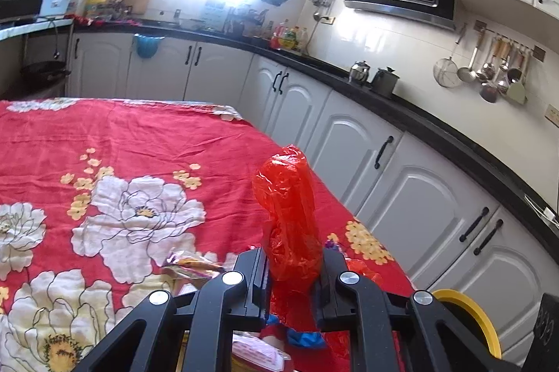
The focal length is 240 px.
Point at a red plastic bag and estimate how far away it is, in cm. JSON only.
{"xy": [282, 184], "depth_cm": 9.0}
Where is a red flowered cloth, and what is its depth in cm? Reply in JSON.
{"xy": [90, 190], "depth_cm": 22.5}
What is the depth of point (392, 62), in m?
1.266
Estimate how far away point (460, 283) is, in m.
0.532
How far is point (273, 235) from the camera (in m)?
0.091
